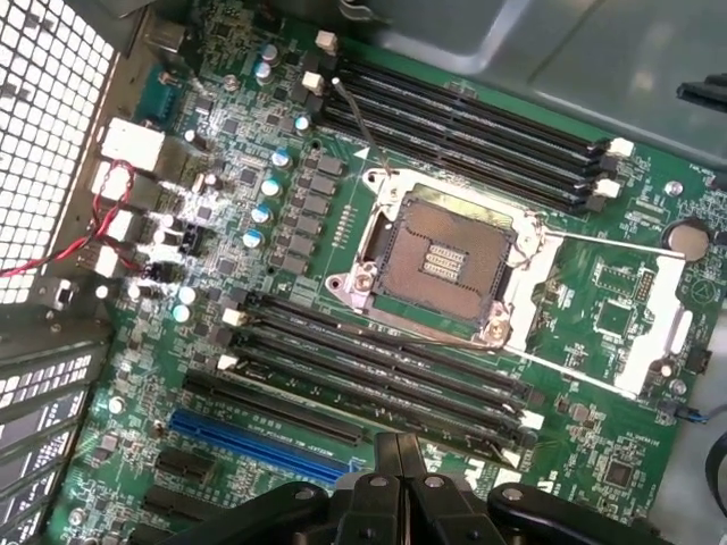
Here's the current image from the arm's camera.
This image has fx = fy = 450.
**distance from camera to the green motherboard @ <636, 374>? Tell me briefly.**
In camera coordinates, the green motherboard @ <636, 374> has a depth of 178 mm.

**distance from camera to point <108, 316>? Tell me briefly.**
In camera coordinates, point <108, 316> has a depth of 223 mm.

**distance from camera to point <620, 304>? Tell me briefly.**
In camera coordinates, point <620, 304> has a depth of 227 mm.

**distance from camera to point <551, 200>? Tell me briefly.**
In camera coordinates, point <551, 200> has a depth of 222 mm.

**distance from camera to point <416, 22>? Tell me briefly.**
In camera coordinates, point <416, 22> has a depth of 204 mm.

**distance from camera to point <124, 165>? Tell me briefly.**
In camera coordinates, point <124, 165> has a depth of 194 mm.

